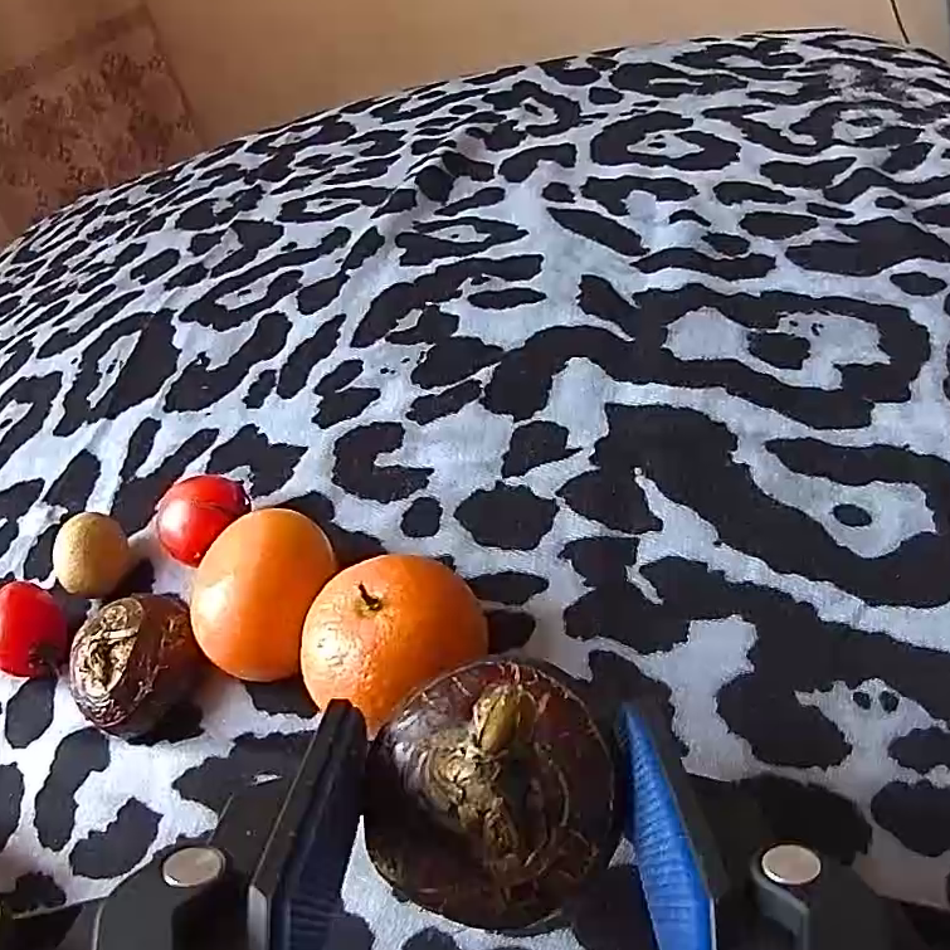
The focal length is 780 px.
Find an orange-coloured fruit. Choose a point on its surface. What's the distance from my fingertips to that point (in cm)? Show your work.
Where the fingertips would meet: pixel (498, 734), depth ≈ 12.9 cm
Orange-coloured fruit: pixel (389, 624), depth ≈ 15.0 cm
Ahead = object depth - fingertip depth = 15.0 - 12.9 = 2.1 cm
Right of the fingertips ≈ -2.1 cm
Down from the fingertips ≈ -1.6 cm
Straight-line distance = √(ahead² + right² + down²) = √(2.1² + (-2.1)² + (-1.6)²) = 3.4 cm
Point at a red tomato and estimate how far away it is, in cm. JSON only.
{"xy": [19, 619], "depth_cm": 19.9}
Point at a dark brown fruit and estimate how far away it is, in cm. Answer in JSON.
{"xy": [495, 805], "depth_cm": 10.1}
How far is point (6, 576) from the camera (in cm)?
24.4
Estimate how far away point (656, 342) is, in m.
0.226
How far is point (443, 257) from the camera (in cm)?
29.1
